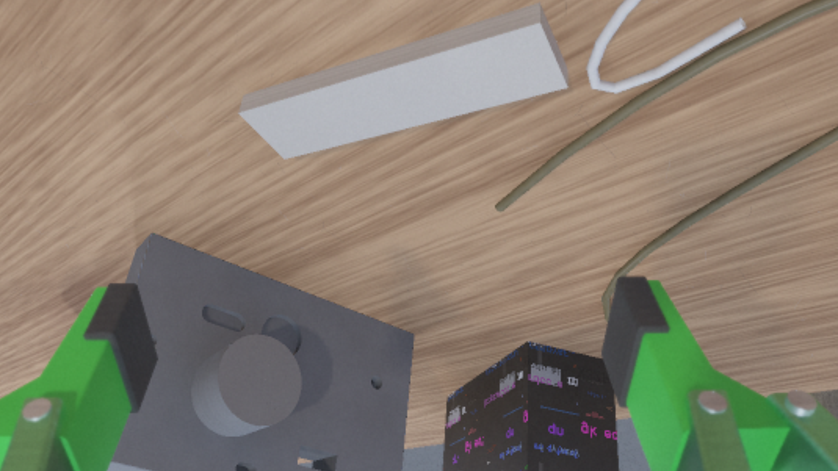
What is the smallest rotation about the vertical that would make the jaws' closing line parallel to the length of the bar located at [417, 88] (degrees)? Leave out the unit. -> 27
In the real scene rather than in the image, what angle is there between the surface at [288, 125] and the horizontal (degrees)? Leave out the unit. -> 0
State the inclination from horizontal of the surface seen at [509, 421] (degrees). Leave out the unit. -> 90
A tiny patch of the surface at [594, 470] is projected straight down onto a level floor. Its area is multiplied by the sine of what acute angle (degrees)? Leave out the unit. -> 0
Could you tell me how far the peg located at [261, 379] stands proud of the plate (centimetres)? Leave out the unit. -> 3.5
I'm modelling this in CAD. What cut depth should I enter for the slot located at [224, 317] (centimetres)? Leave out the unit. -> 0.5
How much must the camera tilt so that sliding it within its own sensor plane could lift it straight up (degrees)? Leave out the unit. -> 31
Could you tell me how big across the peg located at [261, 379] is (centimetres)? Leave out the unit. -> 4.8
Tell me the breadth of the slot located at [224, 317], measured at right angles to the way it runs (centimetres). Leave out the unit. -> 1.1
